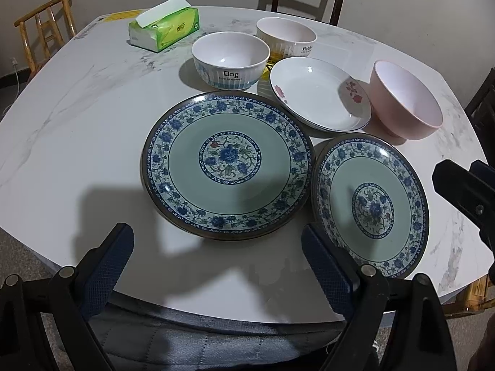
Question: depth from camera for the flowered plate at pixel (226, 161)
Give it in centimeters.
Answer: 25.7 centimeters

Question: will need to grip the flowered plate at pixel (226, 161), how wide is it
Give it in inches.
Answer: 7.5 inches

